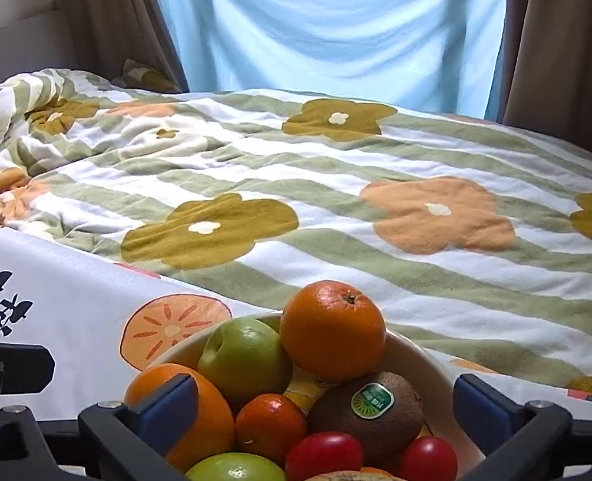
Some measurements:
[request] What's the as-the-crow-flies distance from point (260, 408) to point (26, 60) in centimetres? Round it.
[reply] 167cm
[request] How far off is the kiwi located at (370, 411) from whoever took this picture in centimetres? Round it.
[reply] 20cm
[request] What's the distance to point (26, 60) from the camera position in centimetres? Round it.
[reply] 131cm
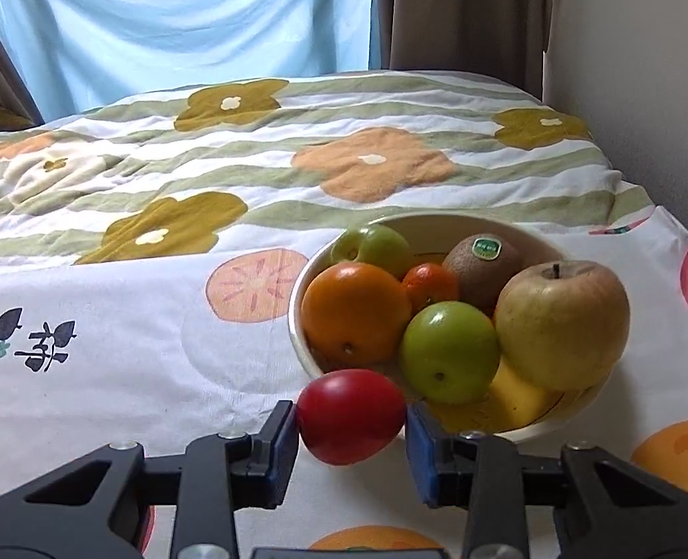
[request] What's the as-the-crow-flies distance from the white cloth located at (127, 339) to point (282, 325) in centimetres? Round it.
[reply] 11cm
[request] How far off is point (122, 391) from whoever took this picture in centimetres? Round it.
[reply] 29cm
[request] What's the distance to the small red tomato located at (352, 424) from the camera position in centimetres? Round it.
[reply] 13cm
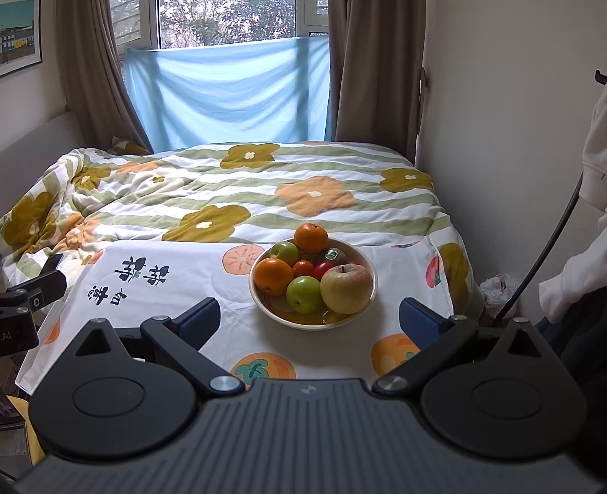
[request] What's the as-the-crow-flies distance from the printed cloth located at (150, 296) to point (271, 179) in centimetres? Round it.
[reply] 79cm
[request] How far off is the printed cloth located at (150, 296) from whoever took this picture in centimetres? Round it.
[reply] 45cm
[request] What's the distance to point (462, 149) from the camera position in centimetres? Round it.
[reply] 102cm
